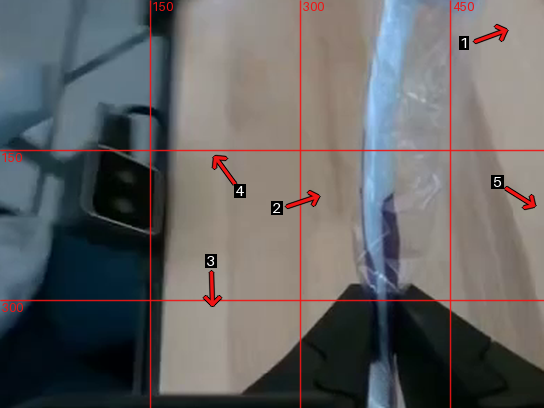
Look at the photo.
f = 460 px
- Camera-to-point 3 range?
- Roughly 235 millimeters from the viewpoint.
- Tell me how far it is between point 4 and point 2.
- It's about 80 millimeters.
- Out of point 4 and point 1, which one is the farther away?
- The more distant is point 4.
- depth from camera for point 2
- Somewhere near 220 millimeters.
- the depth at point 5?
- Point 5 sits about 160 millimeters away.
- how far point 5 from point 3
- Roughly 158 millimeters.
